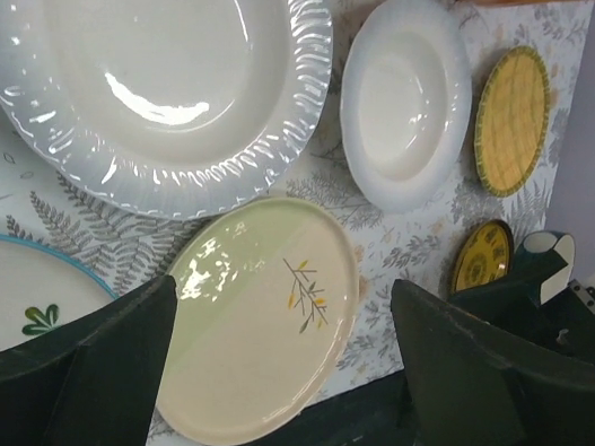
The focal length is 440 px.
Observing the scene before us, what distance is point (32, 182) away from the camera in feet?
0.790

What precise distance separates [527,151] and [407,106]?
0.864 ft

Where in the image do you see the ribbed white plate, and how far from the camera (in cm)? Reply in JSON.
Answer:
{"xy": [149, 73], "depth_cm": 26.1}

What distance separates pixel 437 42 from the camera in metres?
0.399

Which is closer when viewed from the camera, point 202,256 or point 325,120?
point 202,256

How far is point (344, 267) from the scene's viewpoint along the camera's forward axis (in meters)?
0.414

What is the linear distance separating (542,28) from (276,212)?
478 mm

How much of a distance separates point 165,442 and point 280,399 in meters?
0.106

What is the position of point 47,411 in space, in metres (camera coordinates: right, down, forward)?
(-0.041, 0.031, 0.070)

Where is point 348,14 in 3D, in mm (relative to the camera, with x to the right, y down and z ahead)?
(41, -171, 366)

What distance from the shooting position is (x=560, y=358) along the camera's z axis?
0.082 m

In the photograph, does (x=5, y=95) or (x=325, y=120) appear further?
(x=325, y=120)

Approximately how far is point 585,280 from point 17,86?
49.3 centimetres

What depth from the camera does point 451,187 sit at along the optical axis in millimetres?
521

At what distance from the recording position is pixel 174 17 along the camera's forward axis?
265mm

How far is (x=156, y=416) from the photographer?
32.2 centimetres

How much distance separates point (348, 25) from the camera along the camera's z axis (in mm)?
368

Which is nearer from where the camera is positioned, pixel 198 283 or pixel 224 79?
pixel 224 79
